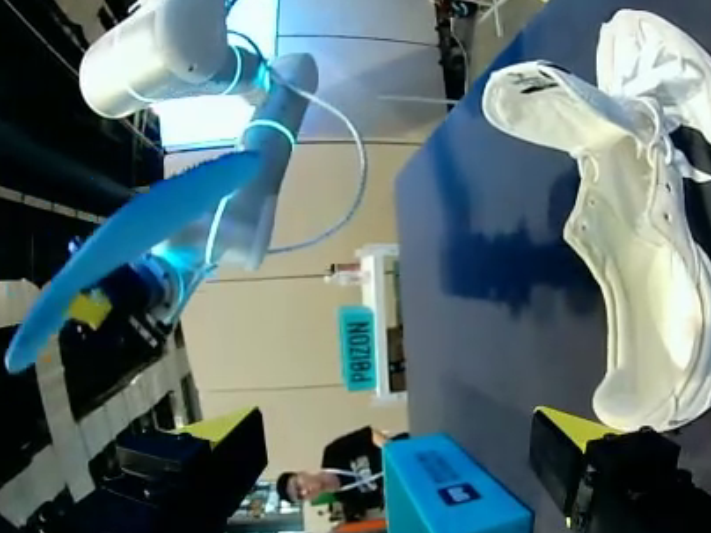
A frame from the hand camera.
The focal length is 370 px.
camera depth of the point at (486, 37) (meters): 1.8
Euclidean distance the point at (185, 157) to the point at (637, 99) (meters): 2.2
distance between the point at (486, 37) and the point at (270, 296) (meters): 2.1
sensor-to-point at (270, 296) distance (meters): 2.3
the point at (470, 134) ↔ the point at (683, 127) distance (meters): 0.4
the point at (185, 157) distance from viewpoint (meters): 2.0
